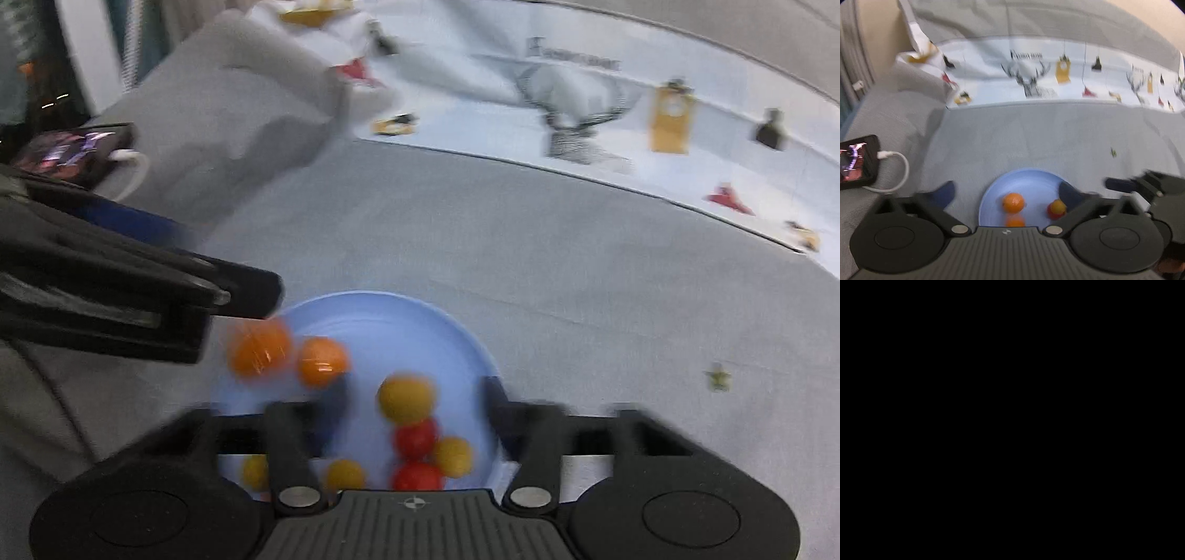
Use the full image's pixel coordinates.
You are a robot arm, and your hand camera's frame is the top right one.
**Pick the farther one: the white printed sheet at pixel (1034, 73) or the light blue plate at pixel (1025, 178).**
the white printed sheet

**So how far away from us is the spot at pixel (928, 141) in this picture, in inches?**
about 13.0 inches

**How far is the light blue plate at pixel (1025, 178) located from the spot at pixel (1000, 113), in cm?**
about 23.5 centimeters

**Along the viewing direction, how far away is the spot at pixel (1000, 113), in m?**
about 0.477 meters

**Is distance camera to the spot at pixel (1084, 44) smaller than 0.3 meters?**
no

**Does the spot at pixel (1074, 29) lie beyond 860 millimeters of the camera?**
no

